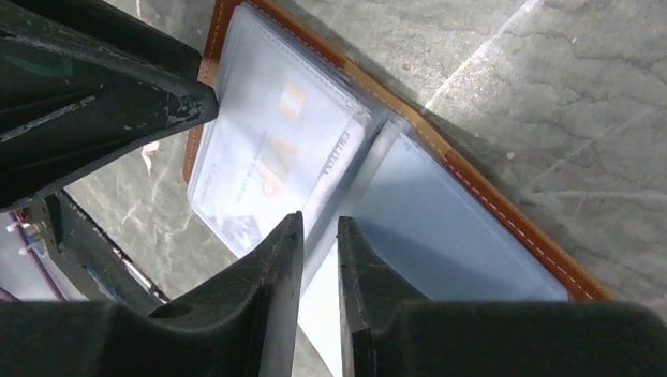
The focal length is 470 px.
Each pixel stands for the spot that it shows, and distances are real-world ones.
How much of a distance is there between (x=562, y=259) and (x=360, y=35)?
8.4 centimetres

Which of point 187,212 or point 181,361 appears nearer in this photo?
point 181,361

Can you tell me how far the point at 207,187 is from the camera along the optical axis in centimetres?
19.4

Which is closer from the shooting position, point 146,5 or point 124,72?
point 124,72

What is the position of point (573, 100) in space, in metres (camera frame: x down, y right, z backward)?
(-0.021, 0.056, -0.106)

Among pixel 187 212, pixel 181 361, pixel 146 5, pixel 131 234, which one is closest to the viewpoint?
pixel 181 361

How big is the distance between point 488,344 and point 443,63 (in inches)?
4.05

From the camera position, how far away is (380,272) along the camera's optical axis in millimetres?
96

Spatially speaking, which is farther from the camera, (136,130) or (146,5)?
(146,5)

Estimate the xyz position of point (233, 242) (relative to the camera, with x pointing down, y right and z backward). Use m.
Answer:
(0.022, -0.042, -0.195)

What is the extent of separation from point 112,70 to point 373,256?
99mm

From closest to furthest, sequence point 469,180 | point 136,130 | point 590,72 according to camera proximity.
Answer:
point 590,72, point 469,180, point 136,130

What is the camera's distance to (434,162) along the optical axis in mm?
130

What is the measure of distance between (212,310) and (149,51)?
12.4 cm

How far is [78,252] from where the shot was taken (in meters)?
0.415

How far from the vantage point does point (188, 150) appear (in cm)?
22.3

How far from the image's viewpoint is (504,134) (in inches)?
4.75

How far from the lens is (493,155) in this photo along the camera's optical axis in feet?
0.410

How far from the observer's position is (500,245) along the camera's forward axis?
0.125m

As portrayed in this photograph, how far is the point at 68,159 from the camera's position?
154 millimetres

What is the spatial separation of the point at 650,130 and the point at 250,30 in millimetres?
117

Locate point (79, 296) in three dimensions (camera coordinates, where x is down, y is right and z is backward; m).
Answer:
(0.109, -0.256, -0.474)

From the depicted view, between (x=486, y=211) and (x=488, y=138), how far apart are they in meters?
0.020
